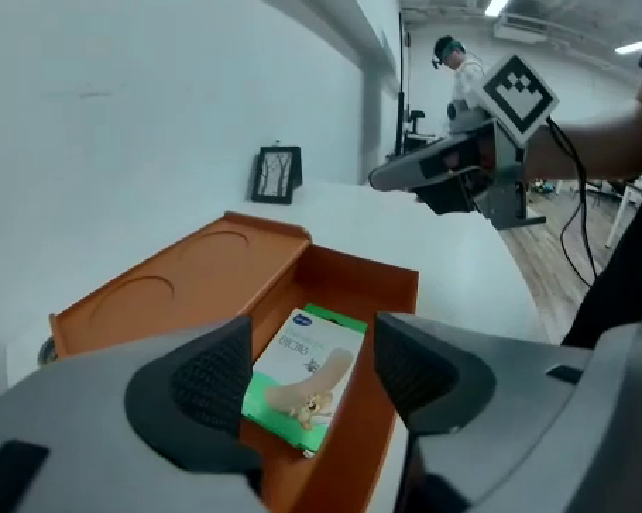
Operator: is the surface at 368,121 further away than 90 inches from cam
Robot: No
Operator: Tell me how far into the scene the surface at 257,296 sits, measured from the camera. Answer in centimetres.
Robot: 19 centimetres
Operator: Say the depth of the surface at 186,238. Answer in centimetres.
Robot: 25 centimetres
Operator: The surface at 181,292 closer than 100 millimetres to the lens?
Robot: No
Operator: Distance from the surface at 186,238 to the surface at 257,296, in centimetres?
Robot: 15 centimetres
